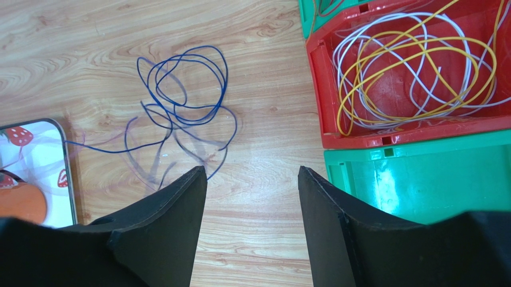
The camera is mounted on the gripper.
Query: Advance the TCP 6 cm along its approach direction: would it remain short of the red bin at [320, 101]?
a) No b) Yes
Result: b) Yes
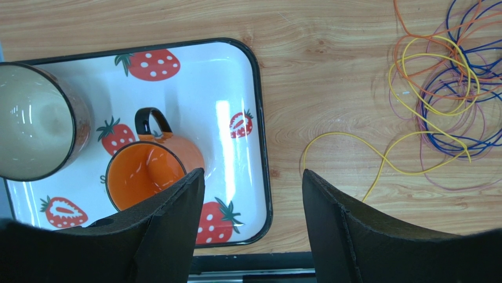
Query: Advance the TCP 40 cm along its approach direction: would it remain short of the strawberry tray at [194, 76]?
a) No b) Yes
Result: a) No
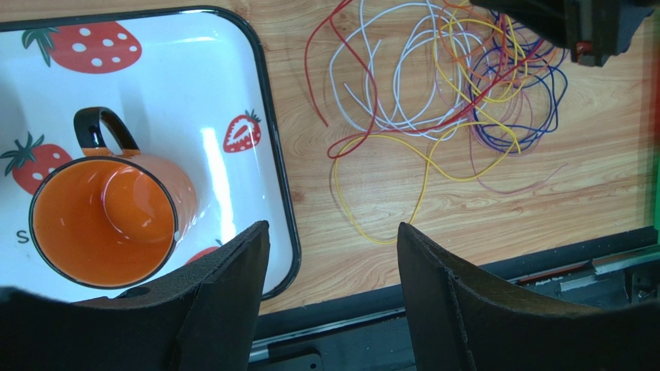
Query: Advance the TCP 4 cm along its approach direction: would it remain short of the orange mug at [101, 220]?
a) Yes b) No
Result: a) Yes
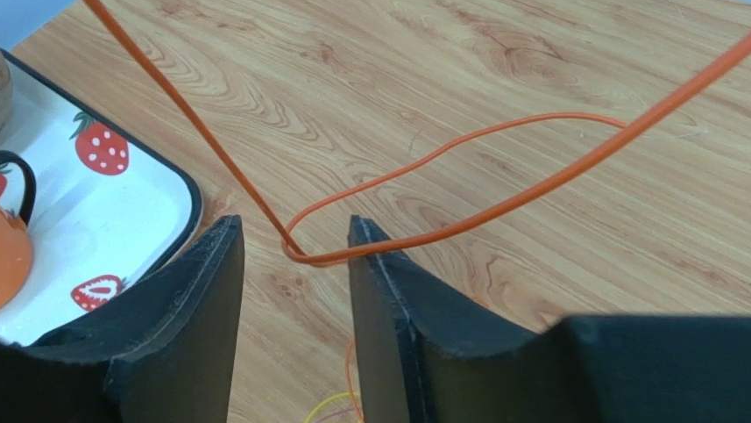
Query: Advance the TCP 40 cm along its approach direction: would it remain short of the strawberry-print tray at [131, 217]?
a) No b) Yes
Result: a) No
